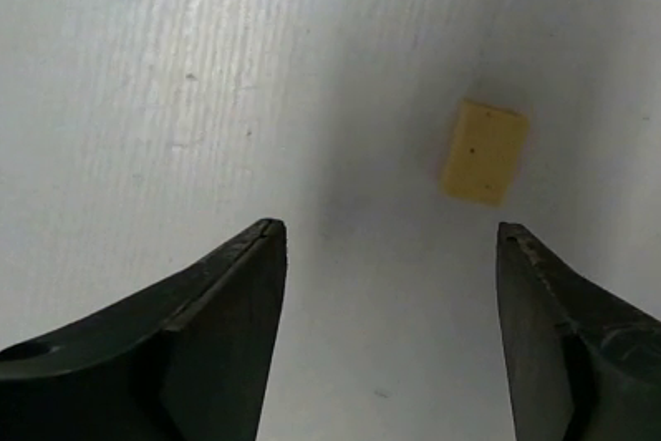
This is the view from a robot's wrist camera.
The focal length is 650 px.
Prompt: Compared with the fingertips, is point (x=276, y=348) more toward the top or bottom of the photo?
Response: bottom

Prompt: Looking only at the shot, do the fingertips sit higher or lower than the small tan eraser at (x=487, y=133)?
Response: lower

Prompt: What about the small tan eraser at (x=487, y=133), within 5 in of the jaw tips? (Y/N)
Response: Y

